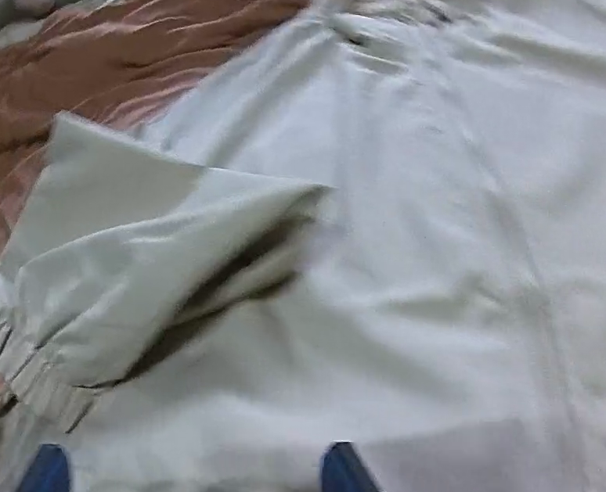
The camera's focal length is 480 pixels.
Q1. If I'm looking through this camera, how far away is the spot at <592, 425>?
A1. About 152 millimetres.

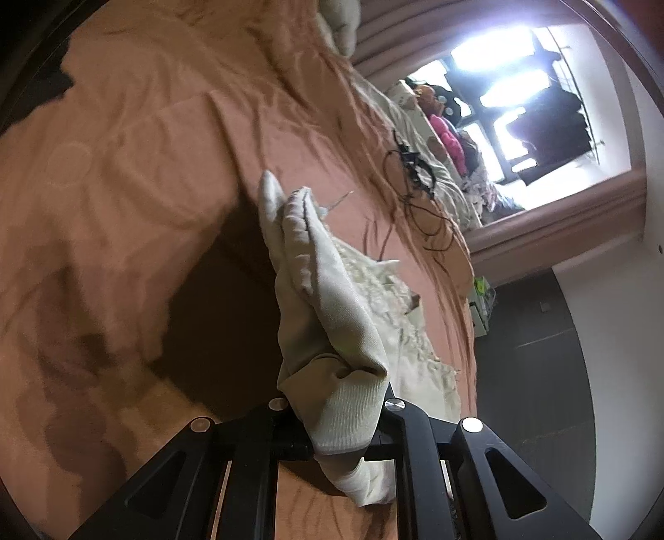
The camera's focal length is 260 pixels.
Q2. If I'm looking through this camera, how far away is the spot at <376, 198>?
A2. About 628 millimetres.

